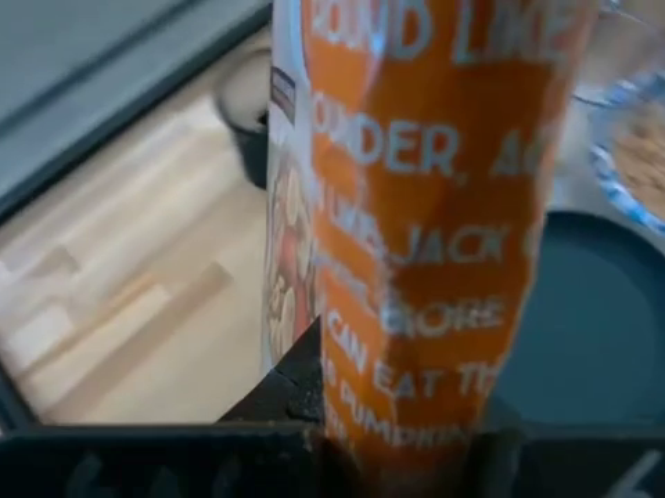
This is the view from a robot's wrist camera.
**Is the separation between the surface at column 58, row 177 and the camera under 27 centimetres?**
No

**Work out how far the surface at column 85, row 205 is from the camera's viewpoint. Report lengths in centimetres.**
43.7 centimetres

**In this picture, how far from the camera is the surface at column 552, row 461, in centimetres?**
3.6 centimetres

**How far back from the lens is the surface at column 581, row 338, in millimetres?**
380 millimetres

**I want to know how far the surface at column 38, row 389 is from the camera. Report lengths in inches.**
14.7 inches

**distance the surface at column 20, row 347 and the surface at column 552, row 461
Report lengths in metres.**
0.469 metres

